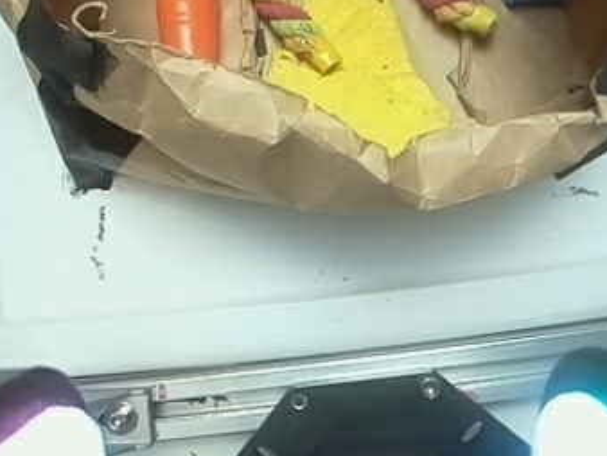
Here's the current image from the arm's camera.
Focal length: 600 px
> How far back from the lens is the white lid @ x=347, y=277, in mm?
292 mm
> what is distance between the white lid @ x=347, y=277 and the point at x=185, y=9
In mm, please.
149 mm
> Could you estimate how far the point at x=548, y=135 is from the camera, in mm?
199 mm
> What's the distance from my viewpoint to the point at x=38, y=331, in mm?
293 mm
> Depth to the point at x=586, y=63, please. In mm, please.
278 mm
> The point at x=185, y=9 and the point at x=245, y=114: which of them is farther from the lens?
the point at x=185, y=9
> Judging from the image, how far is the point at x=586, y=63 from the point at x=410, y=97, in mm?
88 mm
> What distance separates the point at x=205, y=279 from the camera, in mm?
293 mm
